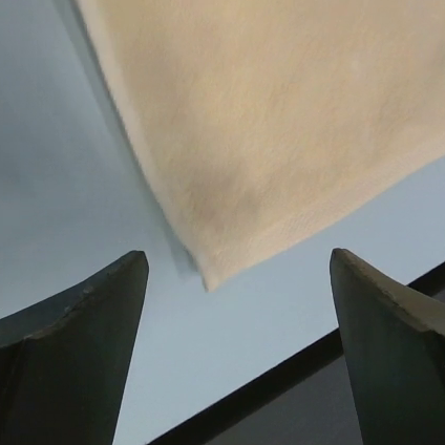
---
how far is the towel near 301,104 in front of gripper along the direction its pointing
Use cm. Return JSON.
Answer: {"value_cm": 8.3}
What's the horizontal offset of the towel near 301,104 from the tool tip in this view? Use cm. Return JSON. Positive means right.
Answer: {"right_cm": 3.2}
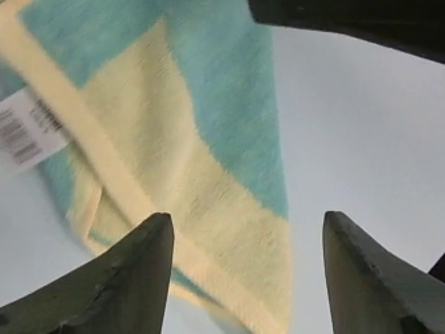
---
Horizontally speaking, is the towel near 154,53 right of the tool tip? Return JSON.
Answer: {"value": false}
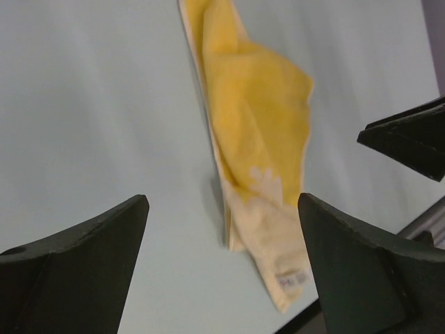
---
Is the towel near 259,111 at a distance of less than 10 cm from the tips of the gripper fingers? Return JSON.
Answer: {"value": false}
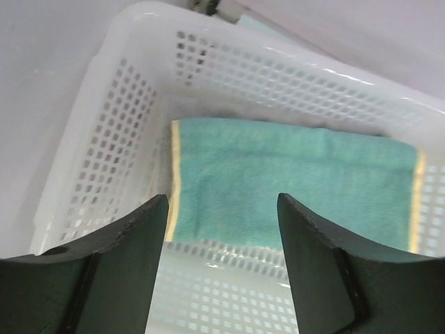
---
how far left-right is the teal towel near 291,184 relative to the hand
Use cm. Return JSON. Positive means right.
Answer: {"right_cm": 7.2}
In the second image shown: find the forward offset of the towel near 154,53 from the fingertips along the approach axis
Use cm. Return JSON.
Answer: {"value_cm": 11.9}
